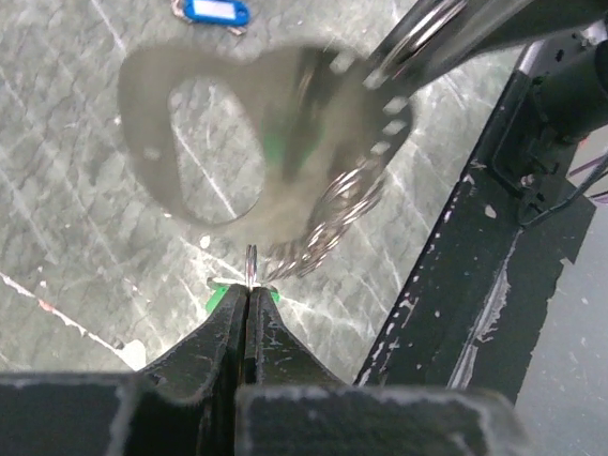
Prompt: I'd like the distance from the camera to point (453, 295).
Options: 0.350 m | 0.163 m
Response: 0.350 m

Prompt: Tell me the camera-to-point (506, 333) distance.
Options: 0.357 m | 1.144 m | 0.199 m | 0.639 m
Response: 0.357 m

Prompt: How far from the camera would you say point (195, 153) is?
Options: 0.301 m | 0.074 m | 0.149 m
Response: 0.301 m

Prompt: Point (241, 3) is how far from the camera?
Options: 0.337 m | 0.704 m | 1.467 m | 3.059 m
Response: 0.337 m

